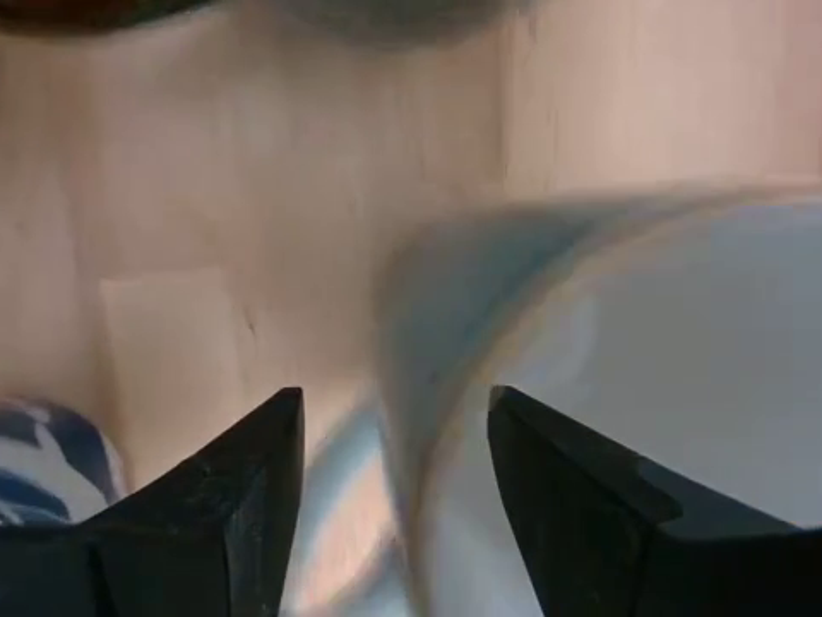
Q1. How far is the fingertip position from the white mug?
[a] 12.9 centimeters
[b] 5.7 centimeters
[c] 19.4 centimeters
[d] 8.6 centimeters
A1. a

